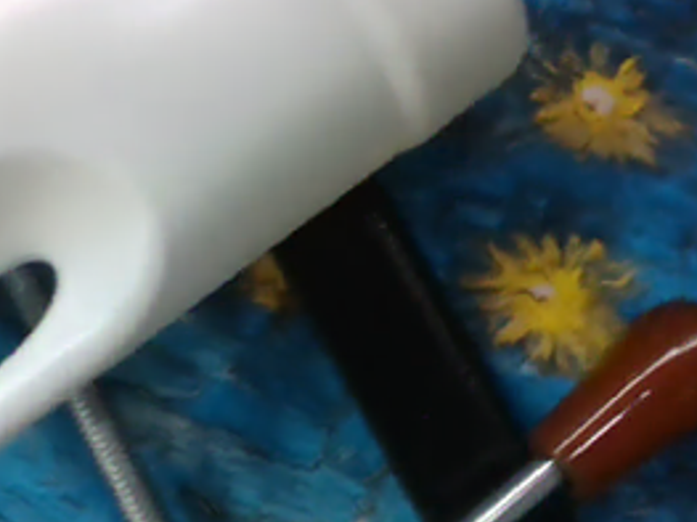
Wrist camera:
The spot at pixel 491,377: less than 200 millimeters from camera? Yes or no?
no
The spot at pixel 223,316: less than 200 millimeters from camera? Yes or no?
no
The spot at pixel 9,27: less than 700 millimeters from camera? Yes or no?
yes
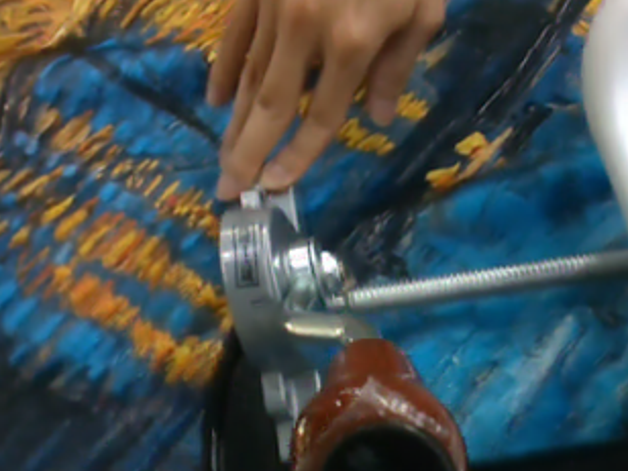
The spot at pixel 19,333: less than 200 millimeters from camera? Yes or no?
no
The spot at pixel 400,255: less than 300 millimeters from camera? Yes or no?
no
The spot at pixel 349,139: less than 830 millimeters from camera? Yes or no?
yes
